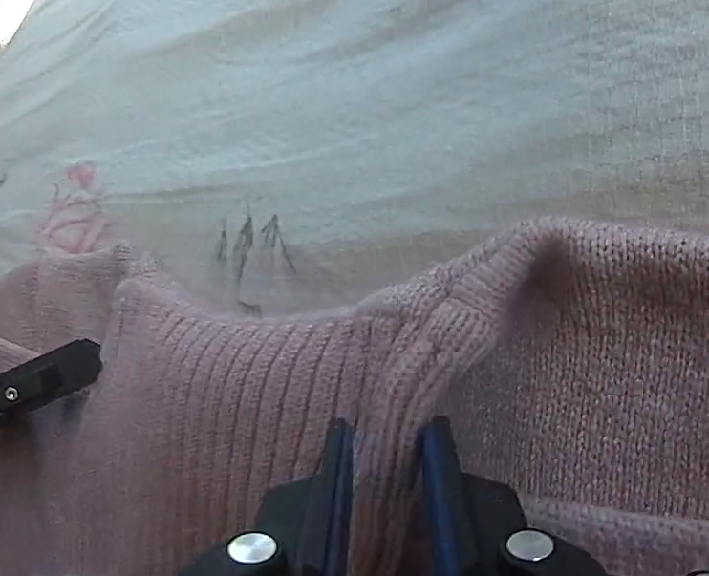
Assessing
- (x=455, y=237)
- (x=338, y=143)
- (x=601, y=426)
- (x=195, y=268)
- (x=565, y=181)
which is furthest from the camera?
(x=195, y=268)

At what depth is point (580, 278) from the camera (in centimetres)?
11.5

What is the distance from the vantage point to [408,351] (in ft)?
0.42

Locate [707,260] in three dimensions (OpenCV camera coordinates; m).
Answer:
(0.066, -0.005, 0.095)

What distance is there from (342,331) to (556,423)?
5.6 cm

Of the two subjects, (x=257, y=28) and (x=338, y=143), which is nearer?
(x=338, y=143)

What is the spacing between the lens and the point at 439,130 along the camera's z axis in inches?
6.48

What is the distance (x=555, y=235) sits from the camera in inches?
4.70

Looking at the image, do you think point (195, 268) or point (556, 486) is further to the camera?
point (195, 268)

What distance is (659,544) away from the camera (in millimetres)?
91

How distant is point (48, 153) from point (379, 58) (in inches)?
9.92

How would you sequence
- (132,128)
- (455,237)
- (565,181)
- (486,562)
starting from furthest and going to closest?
(132,128) > (455,237) > (565,181) > (486,562)

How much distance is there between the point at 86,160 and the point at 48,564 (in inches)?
8.43

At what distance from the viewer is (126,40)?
32.3cm

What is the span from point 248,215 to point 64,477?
0.442 ft

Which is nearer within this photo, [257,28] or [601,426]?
[601,426]

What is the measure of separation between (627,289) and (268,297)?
12.0 cm

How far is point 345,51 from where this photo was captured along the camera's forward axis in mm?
210

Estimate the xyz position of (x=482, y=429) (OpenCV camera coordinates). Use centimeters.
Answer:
(2.9, 3.2, 12.8)

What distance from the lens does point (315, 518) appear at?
87mm

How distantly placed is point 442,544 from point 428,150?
0.380 feet

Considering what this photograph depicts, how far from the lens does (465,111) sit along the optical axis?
0.16 m

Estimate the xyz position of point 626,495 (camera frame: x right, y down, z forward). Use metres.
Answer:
(0.053, 0.041, 0.101)
